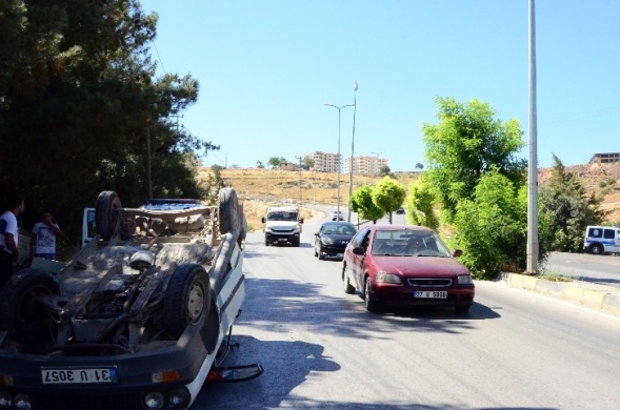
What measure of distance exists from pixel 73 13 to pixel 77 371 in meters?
11.2

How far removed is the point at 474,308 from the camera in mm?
12850

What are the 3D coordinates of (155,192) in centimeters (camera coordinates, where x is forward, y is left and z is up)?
(3465, 737, 57)

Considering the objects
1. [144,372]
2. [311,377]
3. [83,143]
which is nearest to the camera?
[144,372]

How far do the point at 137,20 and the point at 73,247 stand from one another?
29.9ft

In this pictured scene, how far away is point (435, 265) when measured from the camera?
476 inches

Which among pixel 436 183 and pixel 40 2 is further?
pixel 436 183

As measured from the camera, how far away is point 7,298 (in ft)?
20.0

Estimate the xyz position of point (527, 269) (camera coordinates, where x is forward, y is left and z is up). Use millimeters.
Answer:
(17999, -5434, -1617)

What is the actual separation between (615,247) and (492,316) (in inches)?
1481

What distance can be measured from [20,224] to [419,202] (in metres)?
23.9

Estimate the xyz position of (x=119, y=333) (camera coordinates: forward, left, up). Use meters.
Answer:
(5.98, 1.58, -1.07)

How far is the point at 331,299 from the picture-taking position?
14192 millimetres

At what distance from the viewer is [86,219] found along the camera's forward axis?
16.0 meters

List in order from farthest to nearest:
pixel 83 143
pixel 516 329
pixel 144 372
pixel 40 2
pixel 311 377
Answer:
pixel 83 143 > pixel 40 2 > pixel 516 329 > pixel 311 377 > pixel 144 372

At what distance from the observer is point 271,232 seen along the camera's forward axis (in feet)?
123

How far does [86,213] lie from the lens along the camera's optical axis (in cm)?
1614

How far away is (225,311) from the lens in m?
7.30

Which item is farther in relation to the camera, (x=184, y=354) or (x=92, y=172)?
(x=92, y=172)

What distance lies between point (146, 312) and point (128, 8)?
15.0m

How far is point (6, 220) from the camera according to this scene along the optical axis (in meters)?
9.61

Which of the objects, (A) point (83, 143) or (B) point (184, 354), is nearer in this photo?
(B) point (184, 354)

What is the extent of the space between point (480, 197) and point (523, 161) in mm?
2851
